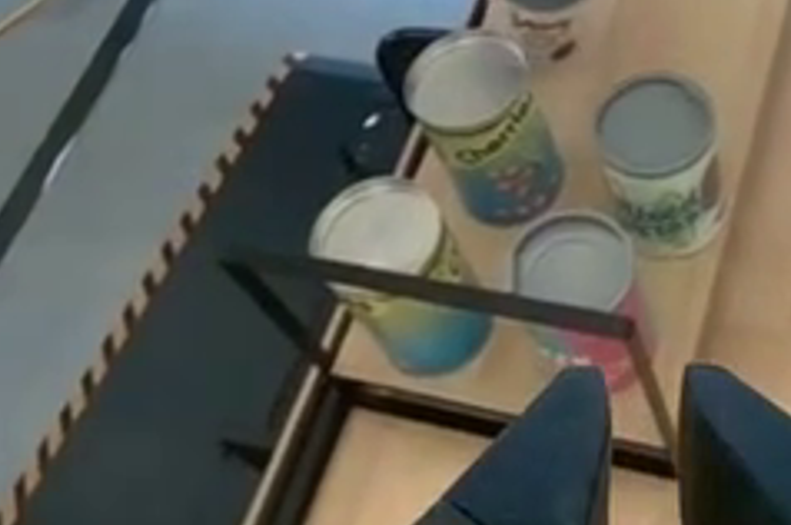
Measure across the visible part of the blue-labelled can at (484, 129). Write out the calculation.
Actual size ~ 5.7 cm
Edges: (441, 151), (536, 103)
Size in the image = sqrt((536 - 441)**2 + (151 - 103)**2) = 106 px
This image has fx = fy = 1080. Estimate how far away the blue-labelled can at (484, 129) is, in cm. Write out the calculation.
Depth = focal length * actual size / size in the image = 1080 * 5.7 / 106 = 58.1 cm
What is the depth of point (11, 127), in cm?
211.0
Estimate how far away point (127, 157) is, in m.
1.996
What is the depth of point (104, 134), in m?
2.041
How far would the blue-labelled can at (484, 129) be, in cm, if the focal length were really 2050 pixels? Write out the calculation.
Depth = focal length * actual size / size in the image = 2050 * 5.7 / 106 = 110.2 cm
